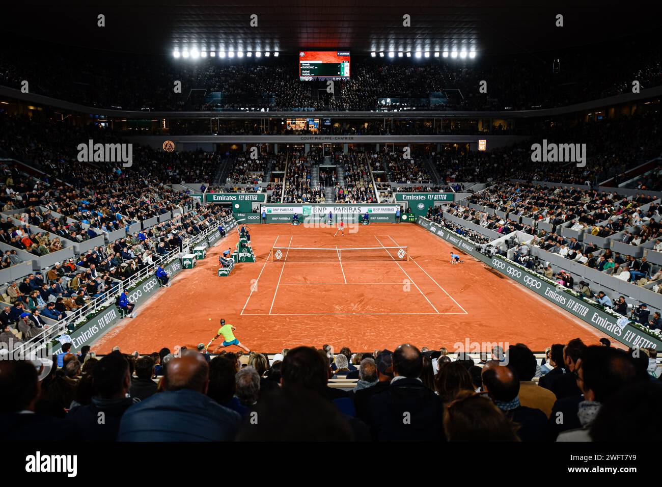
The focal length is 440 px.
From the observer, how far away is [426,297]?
75.2 feet

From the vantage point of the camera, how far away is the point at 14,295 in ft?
55.0

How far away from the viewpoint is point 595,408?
3455 mm

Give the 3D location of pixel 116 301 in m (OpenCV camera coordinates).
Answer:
(-9.40, 2.56, 19.30)

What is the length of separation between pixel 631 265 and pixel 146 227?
31.4m

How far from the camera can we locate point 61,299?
16922mm

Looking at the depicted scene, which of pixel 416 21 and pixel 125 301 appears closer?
pixel 125 301

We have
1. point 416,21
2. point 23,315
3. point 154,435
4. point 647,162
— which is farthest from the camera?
point 416,21

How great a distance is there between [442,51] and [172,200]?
1464 inches

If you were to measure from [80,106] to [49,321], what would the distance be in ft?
144

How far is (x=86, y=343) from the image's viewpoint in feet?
52.4

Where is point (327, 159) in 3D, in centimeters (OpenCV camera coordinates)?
(-55, -1201, 6303)

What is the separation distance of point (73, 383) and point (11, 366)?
3680mm

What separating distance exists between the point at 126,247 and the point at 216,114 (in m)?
39.8

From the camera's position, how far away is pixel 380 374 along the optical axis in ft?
19.7

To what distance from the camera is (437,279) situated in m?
26.7

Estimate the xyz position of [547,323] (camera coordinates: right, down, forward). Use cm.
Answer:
(934, 346, 1898)

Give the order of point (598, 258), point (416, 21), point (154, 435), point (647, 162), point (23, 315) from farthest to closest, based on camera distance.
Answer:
point (416, 21)
point (647, 162)
point (598, 258)
point (23, 315)
point (154, 435)

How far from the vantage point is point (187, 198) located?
47.7 m

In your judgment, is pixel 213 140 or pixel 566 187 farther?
pixel 213 140

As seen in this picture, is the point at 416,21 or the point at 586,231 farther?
the point at 416,21

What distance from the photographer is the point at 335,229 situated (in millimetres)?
46688

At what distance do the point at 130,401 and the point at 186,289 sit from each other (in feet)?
70.0
